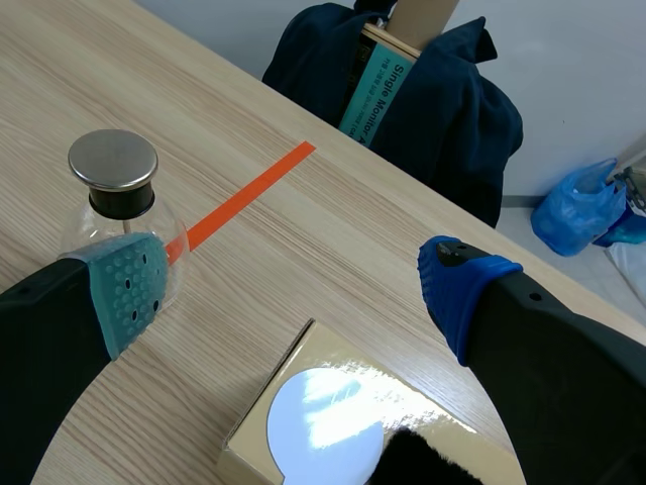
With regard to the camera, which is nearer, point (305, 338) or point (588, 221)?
point (305, 338)

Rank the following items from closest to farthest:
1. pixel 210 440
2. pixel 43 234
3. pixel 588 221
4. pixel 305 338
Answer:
pixel 305 338
pixel 210 440
pixel 43 234
pixel 588 221

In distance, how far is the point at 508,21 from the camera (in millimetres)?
1107

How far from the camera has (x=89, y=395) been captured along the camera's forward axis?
29.5 centimetres

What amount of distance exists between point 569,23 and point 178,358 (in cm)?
139.8

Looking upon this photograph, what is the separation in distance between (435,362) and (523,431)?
33.4 centimetres

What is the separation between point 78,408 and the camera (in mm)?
289

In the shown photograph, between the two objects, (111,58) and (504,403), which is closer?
(504,403)

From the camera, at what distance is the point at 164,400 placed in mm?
309

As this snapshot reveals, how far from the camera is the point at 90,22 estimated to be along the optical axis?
575mm

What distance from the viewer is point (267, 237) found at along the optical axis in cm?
43.1

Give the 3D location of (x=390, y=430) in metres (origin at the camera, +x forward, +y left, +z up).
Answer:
(0.238, -0.037, -0.116)

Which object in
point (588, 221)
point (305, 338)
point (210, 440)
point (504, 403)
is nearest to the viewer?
point (504, 403)

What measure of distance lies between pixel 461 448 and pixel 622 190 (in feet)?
6.25

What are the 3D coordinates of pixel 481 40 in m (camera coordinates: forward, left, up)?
(0.638, -0.249, 0.325)

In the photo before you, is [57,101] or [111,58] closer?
[57,101]

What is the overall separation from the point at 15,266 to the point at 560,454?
41.0 cm

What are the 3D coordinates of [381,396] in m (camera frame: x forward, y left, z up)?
(0.250, -0.033, -0.099)

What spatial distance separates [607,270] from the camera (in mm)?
1829

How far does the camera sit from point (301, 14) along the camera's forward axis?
66.4cm

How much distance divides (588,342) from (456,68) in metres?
0.58

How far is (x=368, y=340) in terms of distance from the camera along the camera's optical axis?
393mm

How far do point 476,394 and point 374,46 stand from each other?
0.48 metres
